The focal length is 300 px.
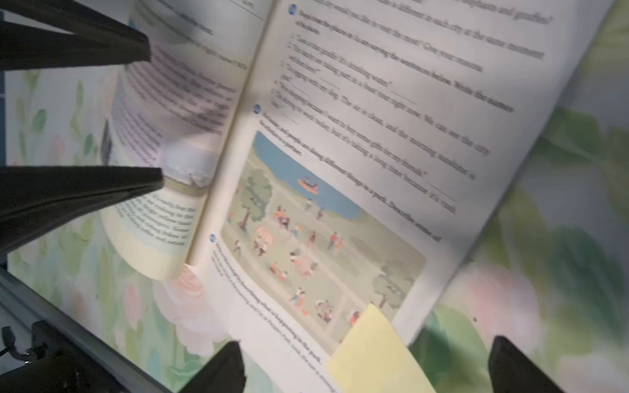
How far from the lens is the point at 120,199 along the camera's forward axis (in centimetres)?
14.2

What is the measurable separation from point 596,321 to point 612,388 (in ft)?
0.09

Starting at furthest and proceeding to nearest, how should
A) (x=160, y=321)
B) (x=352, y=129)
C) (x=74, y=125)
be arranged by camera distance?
(x=74, y=125) → (x=160, y=321) → (x=352, y=129)

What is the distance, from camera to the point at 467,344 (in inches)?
5.72

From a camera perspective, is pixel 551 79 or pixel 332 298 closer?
pixel 551 79

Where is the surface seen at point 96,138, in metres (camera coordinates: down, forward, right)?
(-0.061, 0.358, -0.234)

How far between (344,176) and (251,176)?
0.07 meters

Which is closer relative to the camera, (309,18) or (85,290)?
(309,18)

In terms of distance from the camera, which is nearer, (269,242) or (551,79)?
(551,79)

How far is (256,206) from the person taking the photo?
8.47 inches

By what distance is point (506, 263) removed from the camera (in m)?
0.13

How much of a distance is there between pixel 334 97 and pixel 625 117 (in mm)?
138

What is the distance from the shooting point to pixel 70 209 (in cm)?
13.3

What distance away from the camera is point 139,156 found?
224 mm

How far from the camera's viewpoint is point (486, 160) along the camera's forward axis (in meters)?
0.13

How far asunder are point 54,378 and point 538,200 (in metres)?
0.50

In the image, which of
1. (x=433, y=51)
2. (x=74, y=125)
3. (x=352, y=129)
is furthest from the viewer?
(x=74, y=125)

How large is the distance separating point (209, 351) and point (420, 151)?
0.751 feet

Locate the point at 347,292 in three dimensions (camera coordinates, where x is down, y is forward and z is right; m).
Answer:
(0.054, 0.183, 0.021)

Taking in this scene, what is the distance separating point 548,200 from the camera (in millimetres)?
120

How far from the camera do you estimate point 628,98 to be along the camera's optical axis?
10.1 centimetres

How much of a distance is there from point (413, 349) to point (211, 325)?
0.17 meters

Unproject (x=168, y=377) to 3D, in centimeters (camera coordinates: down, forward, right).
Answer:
(15.5, 30.5, -13.2)
